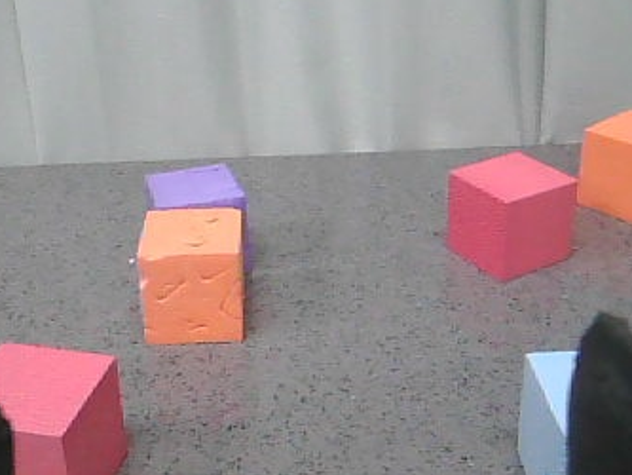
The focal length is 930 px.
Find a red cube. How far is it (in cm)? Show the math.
Location: (509, 202)
Opposite edges: (448, 216), (574, 216)
Apparent size = 574 - 448 = 126 px
Physical size: about 8.3 cm
Depth = focal length * physical size / apparent size = 930 * 8.3 / 126 = 61.3 cm
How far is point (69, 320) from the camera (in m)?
0.60
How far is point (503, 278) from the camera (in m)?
0.62
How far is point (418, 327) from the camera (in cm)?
57.7
